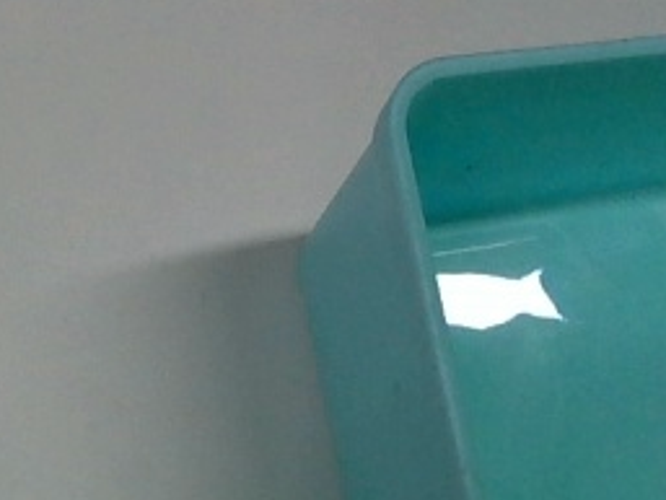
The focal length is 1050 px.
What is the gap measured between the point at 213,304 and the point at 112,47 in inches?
3.08

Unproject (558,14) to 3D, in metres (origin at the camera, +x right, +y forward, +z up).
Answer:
(0.072, 0.339, 0.076)

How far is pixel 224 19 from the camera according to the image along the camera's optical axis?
0.30 m

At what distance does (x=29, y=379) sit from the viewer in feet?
0.87

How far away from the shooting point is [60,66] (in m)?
0.29

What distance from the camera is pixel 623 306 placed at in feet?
1.03

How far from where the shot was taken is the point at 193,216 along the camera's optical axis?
0.938 feet

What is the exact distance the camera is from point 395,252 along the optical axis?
193mm

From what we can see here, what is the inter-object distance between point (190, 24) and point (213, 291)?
3.10 inches

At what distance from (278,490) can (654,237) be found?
0.14m

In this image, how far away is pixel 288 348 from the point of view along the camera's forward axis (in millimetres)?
284

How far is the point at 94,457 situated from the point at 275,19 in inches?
5.32

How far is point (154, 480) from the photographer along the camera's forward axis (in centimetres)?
26.6

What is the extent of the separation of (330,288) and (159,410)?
5.6 centimetres

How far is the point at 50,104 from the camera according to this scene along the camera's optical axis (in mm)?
283

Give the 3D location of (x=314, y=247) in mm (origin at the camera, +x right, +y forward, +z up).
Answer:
(-5, 268, 1)

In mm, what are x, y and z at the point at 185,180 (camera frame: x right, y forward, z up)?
(-41, 288, 19)

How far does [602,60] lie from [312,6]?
127 mm
